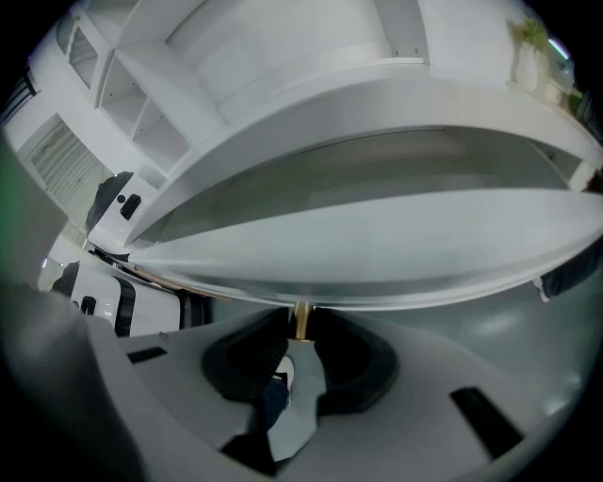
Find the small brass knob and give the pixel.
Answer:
(299, 319)

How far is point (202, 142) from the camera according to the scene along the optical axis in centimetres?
37.8

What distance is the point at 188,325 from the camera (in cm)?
75.5

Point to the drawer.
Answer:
[378,245]
